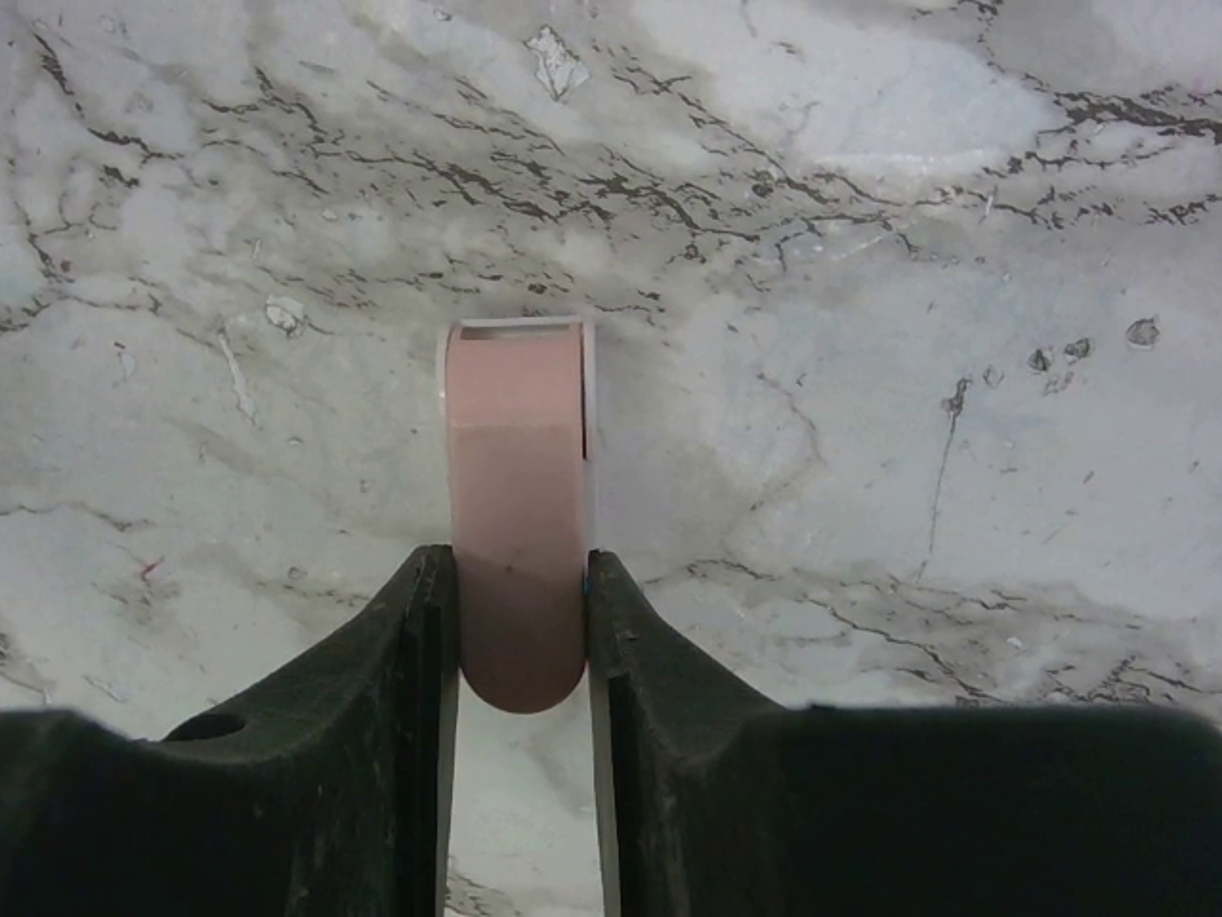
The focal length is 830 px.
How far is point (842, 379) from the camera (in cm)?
16.2
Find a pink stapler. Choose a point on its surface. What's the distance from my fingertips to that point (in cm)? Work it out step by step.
Where the fingertips would meet: pixel (523, 568), depth ~ 14.9 cm
Pink stapler: pixel (518, 488), depth ~ 13.4 cm
Ahead = object depth - fingertip depth = 13.4 - 14.9 = -1.5 cm
Right of the fingertips ~ 0.0 cm
Down from the fingertips ~ -1.5 cm
Distance = sqrt(ahead**2 + right**2 + down**2) = sqrt((-1.5)**2 + 0.0**2 + (-1.5)**2) = 2.1 cm
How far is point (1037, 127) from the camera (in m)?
0.145
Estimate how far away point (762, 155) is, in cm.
14.9
